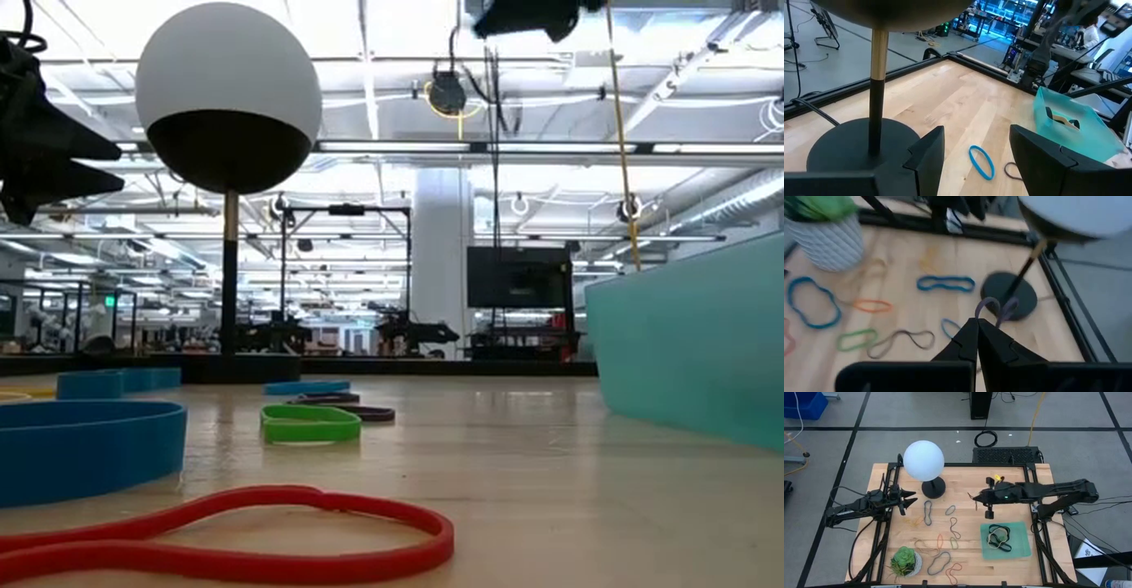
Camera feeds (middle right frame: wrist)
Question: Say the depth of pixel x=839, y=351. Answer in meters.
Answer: Roughly 0.326 m

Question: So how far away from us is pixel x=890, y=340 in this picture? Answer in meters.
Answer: Roughly 0.356 m

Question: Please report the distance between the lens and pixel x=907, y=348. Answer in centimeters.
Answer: Roughly 35.3 cm

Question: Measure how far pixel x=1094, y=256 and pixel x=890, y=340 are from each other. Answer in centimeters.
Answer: Roughly 287.5 cm

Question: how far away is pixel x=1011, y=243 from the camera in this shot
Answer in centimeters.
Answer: Roughly 63.8 cm

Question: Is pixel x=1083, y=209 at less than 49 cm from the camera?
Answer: Yep

